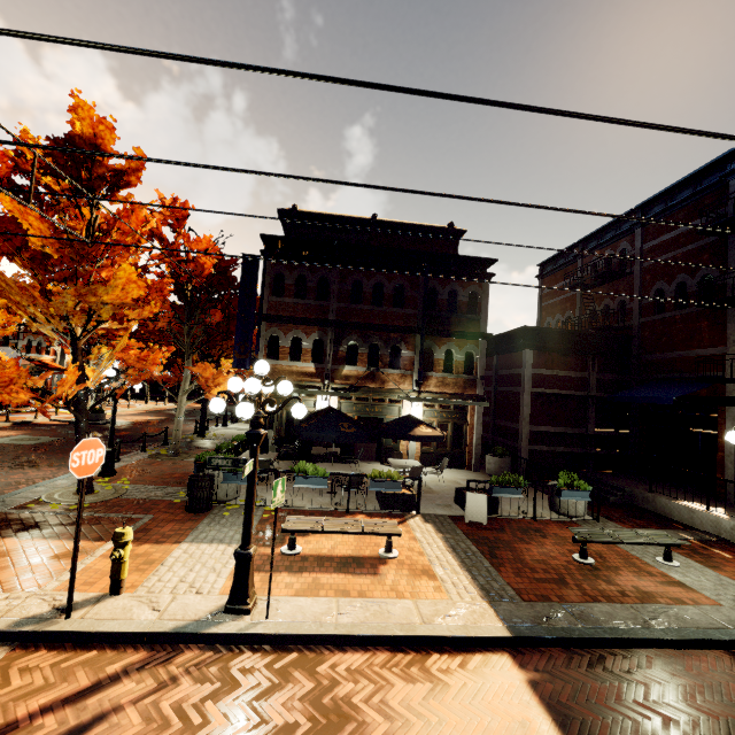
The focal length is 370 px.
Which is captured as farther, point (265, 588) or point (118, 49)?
point (265, 588)

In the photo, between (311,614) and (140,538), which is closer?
(311,614)

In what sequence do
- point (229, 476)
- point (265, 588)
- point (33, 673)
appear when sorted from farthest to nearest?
point (229, 476), point (265, 588), point (33, 673)

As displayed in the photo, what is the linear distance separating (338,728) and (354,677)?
0.71 meters

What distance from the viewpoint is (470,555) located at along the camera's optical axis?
7848 mm

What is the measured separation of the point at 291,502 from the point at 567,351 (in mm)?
13355

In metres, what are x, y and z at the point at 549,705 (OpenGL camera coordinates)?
(2.12, -3.94, -4.29)

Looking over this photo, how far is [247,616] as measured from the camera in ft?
17.4

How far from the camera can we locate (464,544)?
8367 mm

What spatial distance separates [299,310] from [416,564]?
38.9 feet

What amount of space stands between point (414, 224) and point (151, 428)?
69.7 ft

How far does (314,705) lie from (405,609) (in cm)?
206

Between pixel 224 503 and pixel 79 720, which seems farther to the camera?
pixel 224 503

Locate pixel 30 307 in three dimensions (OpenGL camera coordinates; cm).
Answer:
(-841, 150, -917)

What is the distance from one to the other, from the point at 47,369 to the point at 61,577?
1205 inches

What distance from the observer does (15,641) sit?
466 cm

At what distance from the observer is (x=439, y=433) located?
1241 cm

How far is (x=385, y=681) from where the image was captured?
446 cm

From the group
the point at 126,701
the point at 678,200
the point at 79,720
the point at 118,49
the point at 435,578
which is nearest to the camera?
the point at 118,49

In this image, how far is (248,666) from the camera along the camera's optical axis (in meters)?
4.54

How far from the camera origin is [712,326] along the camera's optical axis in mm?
13203

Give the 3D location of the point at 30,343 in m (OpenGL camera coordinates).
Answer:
(-26.64, 1.86, -29.05)

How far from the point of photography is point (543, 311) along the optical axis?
2414cm
